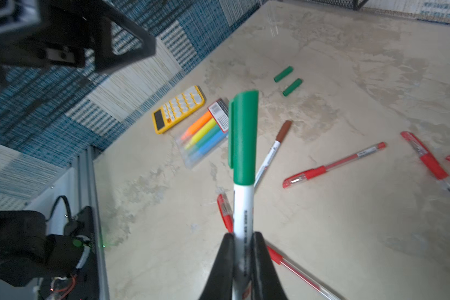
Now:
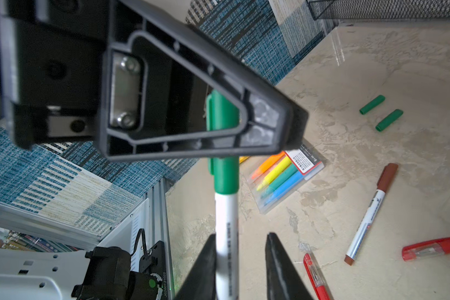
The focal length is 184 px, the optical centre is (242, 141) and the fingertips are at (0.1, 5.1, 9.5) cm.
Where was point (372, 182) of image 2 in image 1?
[274, 136]
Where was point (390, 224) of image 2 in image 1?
[280, 165]
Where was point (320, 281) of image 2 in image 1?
[227, 212]
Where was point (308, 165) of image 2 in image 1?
[229, 125]
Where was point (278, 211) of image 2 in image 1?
[202, 165]
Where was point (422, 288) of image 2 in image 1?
[291, 204]
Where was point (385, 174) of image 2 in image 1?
[282, 129]
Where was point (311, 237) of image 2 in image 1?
[226, 182]
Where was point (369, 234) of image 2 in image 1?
[265, 174]
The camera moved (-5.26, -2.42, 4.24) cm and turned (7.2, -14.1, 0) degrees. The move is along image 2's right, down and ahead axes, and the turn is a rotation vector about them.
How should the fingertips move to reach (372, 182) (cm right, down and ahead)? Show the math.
Same point in image 1: (274, 136)
Lens distortion: small
With the camera's turn undone = (274, 136) rotated by (-7.2, 14.1, 0) degrees = (324, 160)
Parallax in x = 324 - 372 = -48 px
Pixels from centre = 324 - 242 = 82 px
Depth = (focal length × move right - pixels from centre × move ahead) / parallax = (184 × (-5.26) - 82 × 4.24) / (-48) = (-967.84 - 347.68) / (-48) = -1315.52 / (-48) = 27.4 cm
Right of the camera ≈ 19.4 cm
Down from the camera ≈ 5.7 cm
From the fingertips = (right, down, depth) - fingertips = (19.4, 5.7, 27.4) - (0.1, 5.1, 9.5) = (19.3, 0.6, 17.9) cm
Between the fingers? no
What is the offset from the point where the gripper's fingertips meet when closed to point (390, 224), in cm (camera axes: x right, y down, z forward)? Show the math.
Same point in image 1: (280, 165)
Lens distortion: small
With the camera's turn undone = (280, 165) rotated by (-7.2, 14.1, 0) degrees = (333, 192)
Parallax in x = 333 - 390 = -57 px
Pixels from centre = 333 - 242 = 91 px
Depth = (focal length × move right - pixels from centre × move ahead) / parallax = (184 × (-5.26) - 91 × 4.24) / (-57) = (-967.84 - 385.84) / (-57) = -1353.68 / (-57) = 23.7 cm
Right of the camera ≈ 19.1 cm
Down from the camera ≈ 10.0 cm
From the fingertips = (right, down, depth) - fingertips = (19.1, 10.0, 23.7) - (0.1, 5.1, 9.5) = (19.0, 4.9, 14.2) cm
Between the fingers? no
